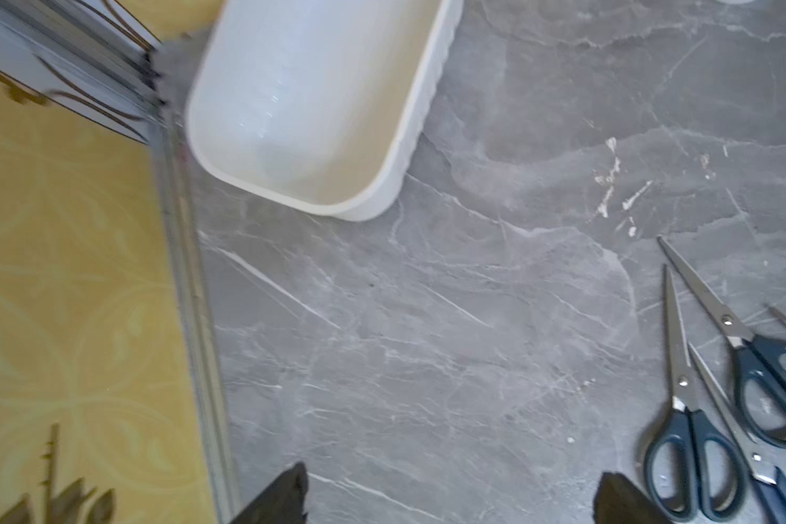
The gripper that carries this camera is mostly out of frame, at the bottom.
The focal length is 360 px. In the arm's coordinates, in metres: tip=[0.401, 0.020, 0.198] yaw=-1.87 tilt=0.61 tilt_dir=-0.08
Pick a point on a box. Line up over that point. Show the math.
Box: pixel (402, 149)
Going straight down, the gripper lands at: (479, 392)
Gap right in the image ≈ -0.050 m
Gap up in the image ≈ 0.165 m
Image right, in the arm's axes = (cos(yaw), sin(yaw)) = (cos(-1.87), sin(-1.87)) = (-0.295, -0.956)
Image up, in the arm's axes = (-sin(yaw), cos(yaw)) = (0.956, -0.295)
Move = gap right * image right + gap up * image up = -0.050 * (-0.295, -0.956) + 0.165 * (0.956, -0.295) = (0.172, -0.001) m
New position = tip + move = (0.401, 0.020) + (0.172, -0.001) = (0.573, 0.019) m
Distance to move = sqrt(0.172^2 + (-0.001)^2) = 0.172 m
Lined up to begin with (within 0.02 m)? 0.172 >= 0.02, so no
